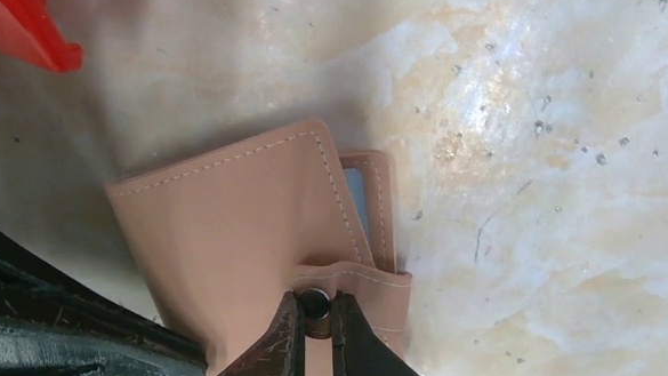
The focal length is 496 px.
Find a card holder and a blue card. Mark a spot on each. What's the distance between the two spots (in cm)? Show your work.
Card holder: pixel (232, 222), depth ≈ 14.4 cm
Blue card: pixel (355, 194), depth ≈ 14.8 cm
Difference in the image plane ≈ 3.7 cm
Depth difference = 14.8 − 14.4 = 0.4 cm
Distance = √(difference in the image plane² + depth difference²) = √(3.7² + 0.4²) = 3.7 cm
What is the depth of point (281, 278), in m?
0.152
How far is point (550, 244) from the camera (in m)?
0.155
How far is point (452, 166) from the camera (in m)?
0.145
